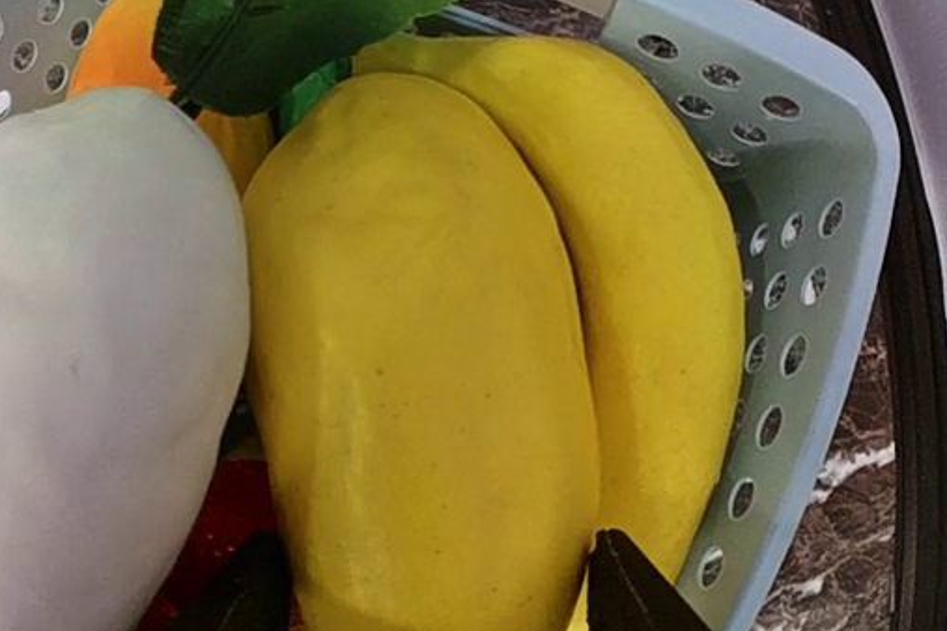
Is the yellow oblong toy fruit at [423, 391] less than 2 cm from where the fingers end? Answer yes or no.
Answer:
no
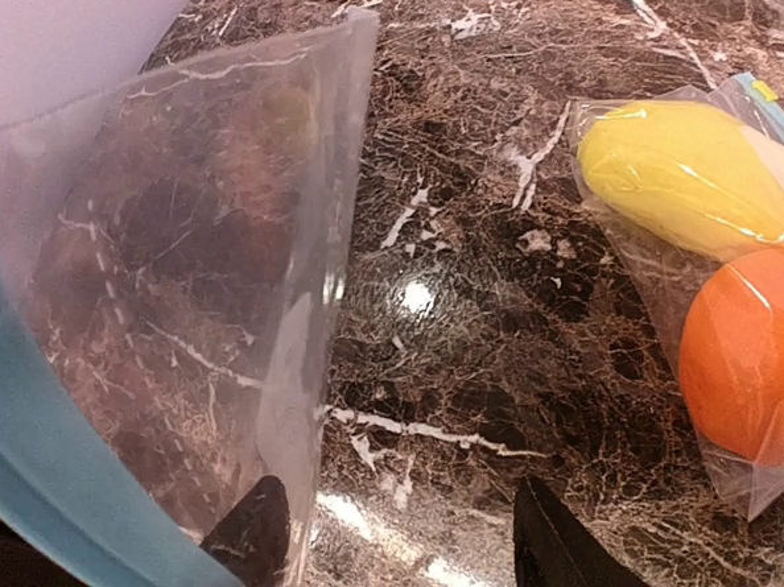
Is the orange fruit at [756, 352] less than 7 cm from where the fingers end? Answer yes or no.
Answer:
no
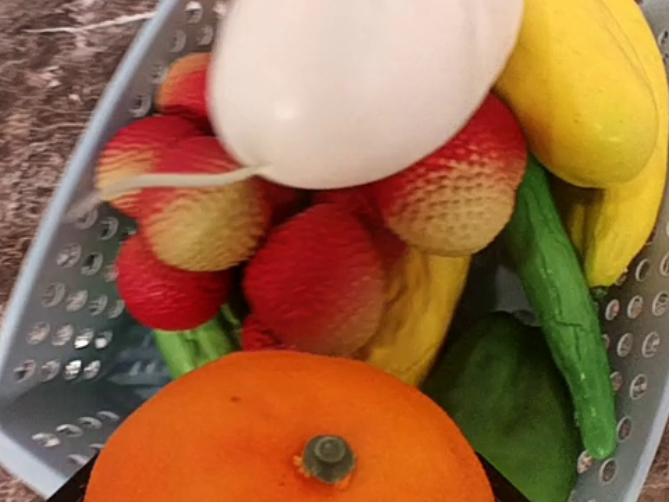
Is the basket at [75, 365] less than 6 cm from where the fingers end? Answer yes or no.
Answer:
no
